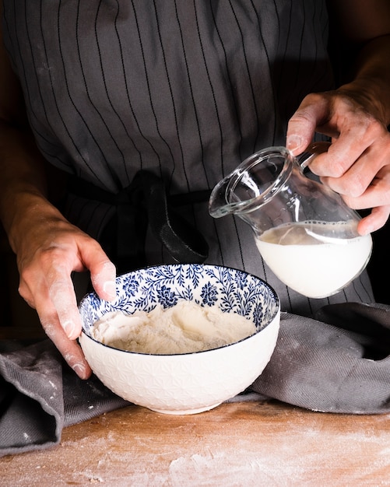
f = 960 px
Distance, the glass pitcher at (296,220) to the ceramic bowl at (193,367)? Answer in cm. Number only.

15.0

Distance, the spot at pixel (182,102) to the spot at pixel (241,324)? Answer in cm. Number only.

24.0

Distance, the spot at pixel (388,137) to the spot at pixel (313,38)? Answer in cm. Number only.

21.3

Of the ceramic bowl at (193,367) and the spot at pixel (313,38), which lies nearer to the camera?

ceramic bowl at (193,367)

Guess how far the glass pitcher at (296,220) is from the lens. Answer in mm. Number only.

759

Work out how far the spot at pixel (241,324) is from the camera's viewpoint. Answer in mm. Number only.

790

